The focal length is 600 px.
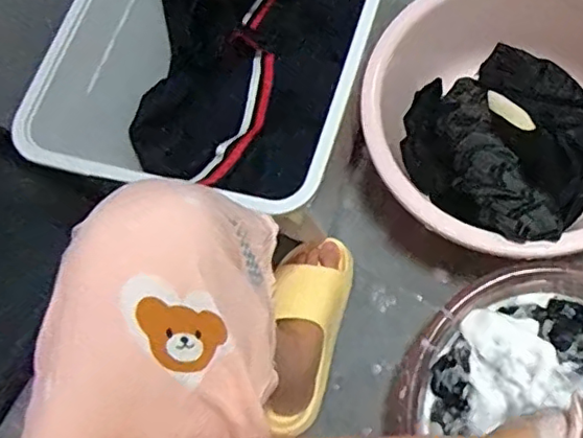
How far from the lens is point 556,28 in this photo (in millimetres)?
823

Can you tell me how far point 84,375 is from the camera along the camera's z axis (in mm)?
403

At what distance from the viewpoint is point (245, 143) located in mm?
790

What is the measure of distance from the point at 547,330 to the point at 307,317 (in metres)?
0.284

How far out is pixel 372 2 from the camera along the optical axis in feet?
2.007

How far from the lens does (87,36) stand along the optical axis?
0.700m

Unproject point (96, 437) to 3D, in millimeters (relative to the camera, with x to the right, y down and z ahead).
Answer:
(-114, 132, 407)

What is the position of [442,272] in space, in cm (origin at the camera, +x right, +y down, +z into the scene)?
(20.6, 6.9, 78.7)

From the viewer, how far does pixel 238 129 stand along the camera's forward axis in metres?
0.854

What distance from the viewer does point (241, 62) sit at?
85.7 centimetres

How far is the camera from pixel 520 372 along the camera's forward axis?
646mm

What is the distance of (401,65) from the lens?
30.52 inches

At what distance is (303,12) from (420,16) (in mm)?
176

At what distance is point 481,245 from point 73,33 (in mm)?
502

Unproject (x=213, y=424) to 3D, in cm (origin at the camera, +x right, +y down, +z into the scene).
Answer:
(-4.7, 13.5, 42.7)

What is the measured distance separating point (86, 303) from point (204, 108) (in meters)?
0.491

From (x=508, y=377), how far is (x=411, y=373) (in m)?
0.108

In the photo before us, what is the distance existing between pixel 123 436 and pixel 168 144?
1.541 feet
